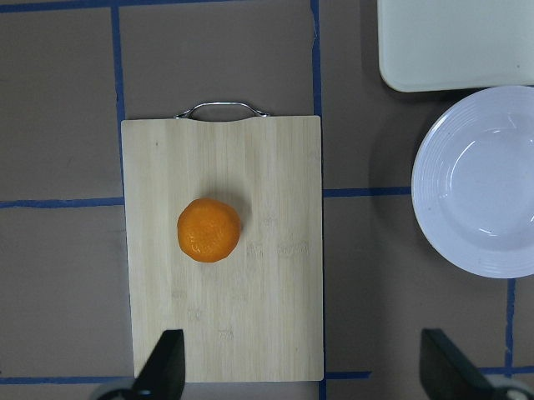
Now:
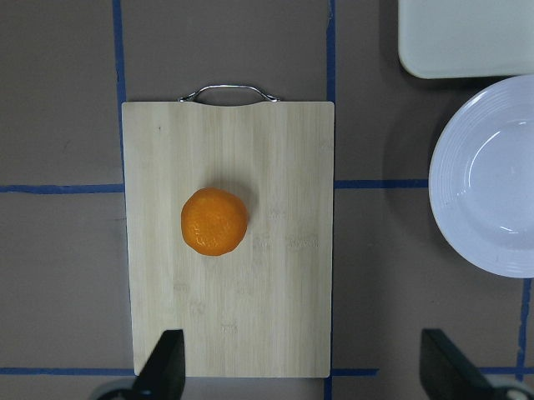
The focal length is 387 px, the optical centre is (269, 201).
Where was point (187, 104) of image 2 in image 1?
[182, 121]
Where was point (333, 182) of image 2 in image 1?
[321, 190]
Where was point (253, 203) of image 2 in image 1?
[246, 213]
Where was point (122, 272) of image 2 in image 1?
[122, 281]
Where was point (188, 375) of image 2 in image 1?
[187, 381]
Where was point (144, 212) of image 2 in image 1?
[143, 223]
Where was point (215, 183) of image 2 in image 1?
[210, 194]
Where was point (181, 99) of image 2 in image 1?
[177, 116]
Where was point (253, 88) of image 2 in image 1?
[244, 105]
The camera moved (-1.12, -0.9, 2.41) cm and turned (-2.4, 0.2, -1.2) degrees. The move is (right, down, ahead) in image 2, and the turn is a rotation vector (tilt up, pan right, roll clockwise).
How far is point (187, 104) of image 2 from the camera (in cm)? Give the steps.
Match in image 1: (182, 121)
Lens distortion: small
Corrected for the turn = (182, 121) rotated by (2.4, -0.2, 1.2) degrees = (182, 102)
Shift in x = 182 - 187 = -5 px, too small to triangulate
Depth ~ 44.2 cm
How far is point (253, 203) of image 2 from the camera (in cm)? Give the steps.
Match in image 1: (246, 213)
Lens distortion: small
Corrected for the turn = (246, 213) rotated by (2.4, -0.2, 1.2) degrees = (245, 196)
Shift in x = 245 - 253 = -8 px, too small to triangulate
Depth ~ 45.1 cm
